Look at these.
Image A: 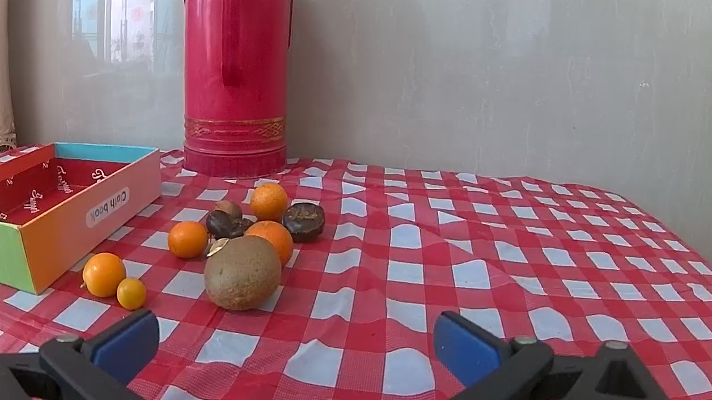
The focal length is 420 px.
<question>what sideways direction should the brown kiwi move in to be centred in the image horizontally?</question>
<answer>right</answer>
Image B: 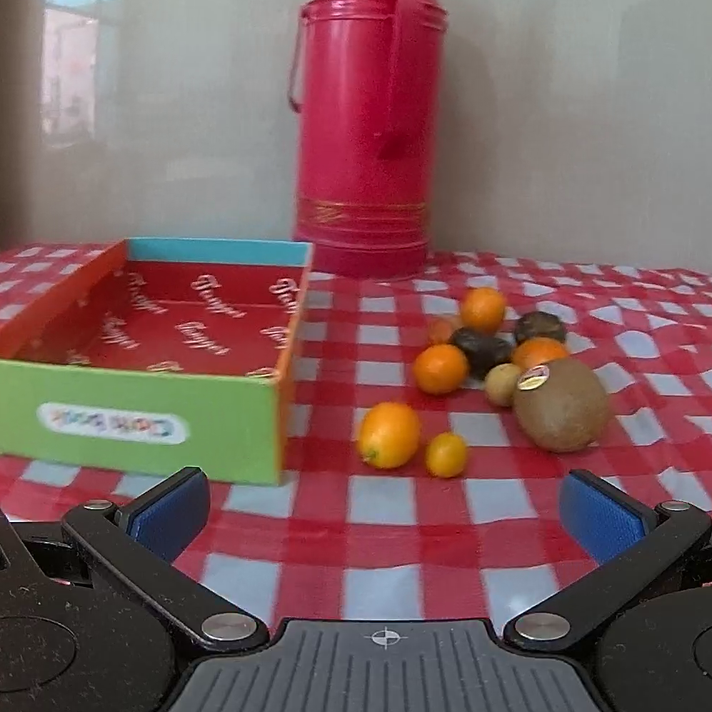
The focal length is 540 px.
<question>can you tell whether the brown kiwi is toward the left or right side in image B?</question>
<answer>right</answer>
